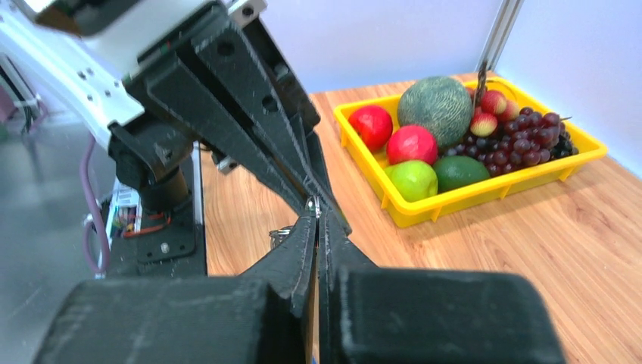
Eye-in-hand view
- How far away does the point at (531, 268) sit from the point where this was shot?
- About 16.5 inches.
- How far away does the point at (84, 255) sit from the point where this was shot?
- About 16.3 inches.
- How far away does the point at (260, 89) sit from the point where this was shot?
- About 6.2 inches.
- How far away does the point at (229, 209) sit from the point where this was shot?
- About 18.7 inches.
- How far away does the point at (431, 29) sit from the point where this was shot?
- About 28.8 inches.
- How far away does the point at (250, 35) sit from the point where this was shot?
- About 7.0 inches.
